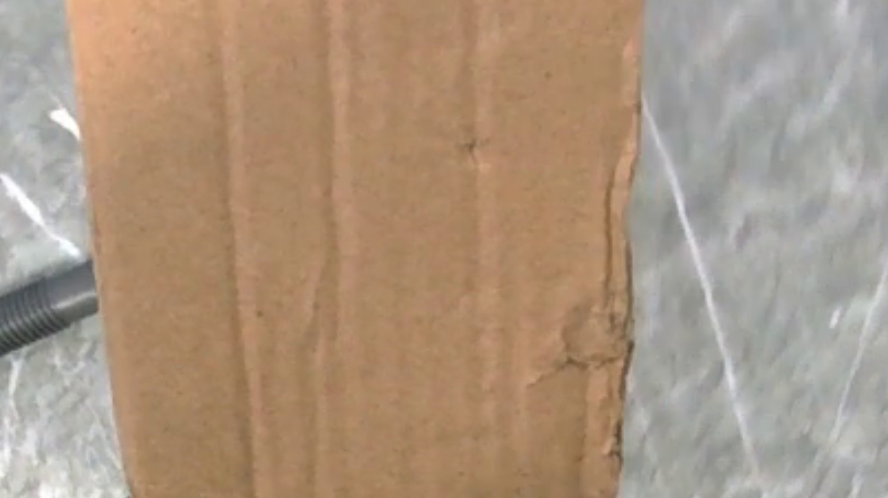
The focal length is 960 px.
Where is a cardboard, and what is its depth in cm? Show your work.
Location: (355, 16)
Edge pixels: (113, 381), (622, 381)
Size in pixels = 622 - 113 = 509 px
True size ≈ 6.0 cm
Depth = focal length · true size / size in pixels = 960 · 6.0 / 509 = 11.3 cm
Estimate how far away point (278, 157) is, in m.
0.107
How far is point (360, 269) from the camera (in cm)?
11.0
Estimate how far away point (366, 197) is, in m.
0.108
